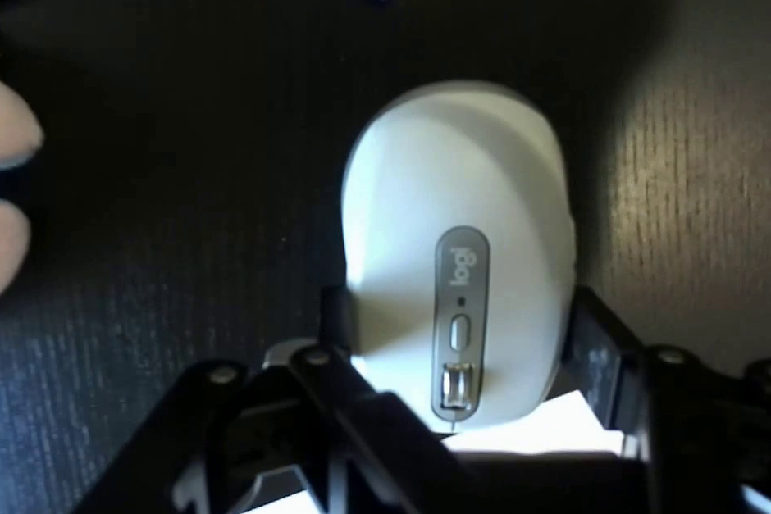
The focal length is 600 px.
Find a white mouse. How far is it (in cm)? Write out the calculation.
Location: (457, 217)
Opposite edges: (449, 83), (472, 427)
Span in the image = √((472 - 449)² + (427 - 83)²) = 345 px
Real span ≈ 9.4 cm
Distance = focal length × real span / span in the image = 600 × 9.4 / 345 = 16.3 cm
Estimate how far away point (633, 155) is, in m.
0.218
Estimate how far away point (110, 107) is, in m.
0.218
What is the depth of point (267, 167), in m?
0.221
